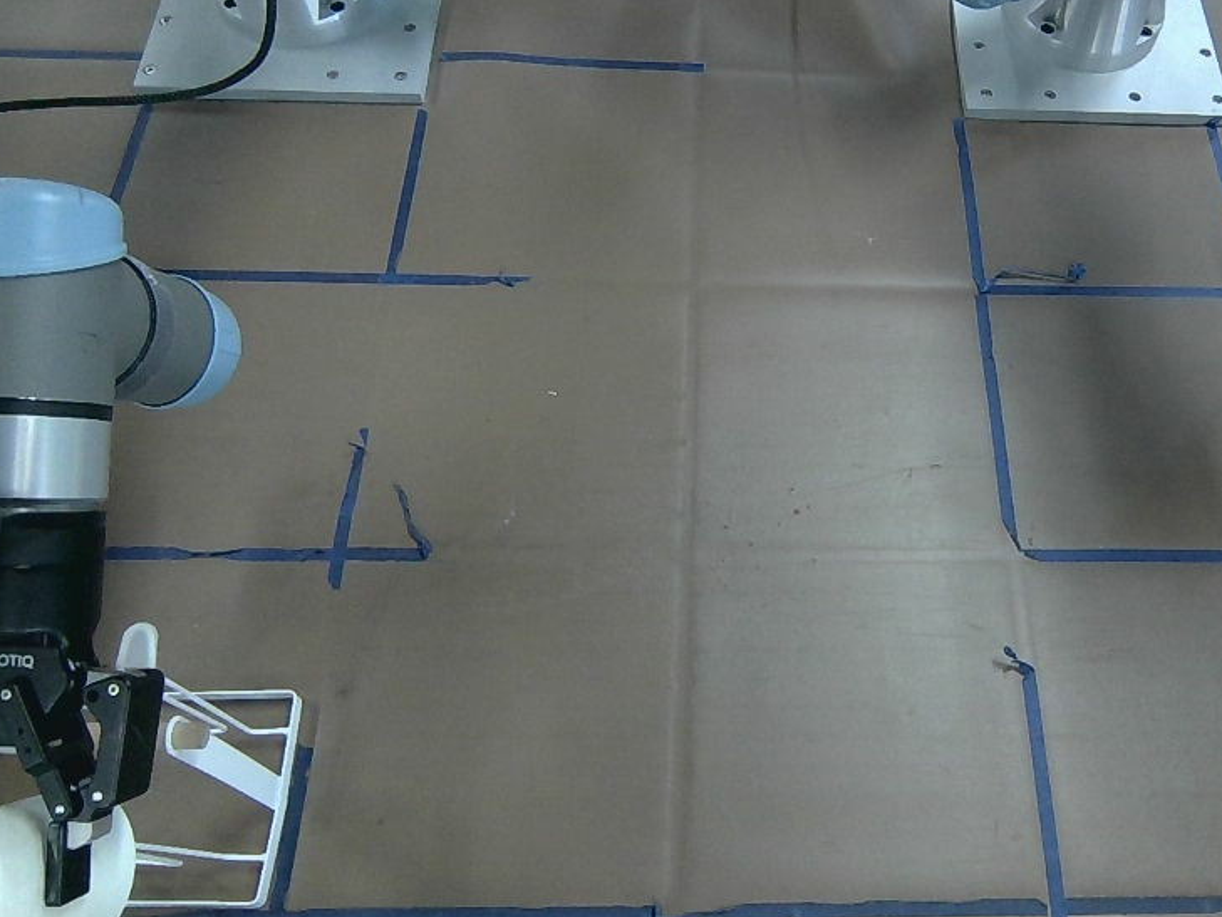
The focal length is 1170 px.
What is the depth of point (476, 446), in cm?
89.4
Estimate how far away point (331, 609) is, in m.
0.82
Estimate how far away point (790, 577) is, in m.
0.85
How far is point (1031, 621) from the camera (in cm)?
83.9
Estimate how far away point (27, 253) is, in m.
0.53
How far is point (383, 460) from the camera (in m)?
0.88
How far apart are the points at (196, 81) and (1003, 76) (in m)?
0.73
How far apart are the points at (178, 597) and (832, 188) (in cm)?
60.6
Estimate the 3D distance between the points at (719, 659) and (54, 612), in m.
0.41
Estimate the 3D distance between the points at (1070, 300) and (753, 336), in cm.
27.0
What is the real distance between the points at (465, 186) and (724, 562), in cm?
41.4
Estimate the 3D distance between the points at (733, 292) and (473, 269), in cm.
21.7
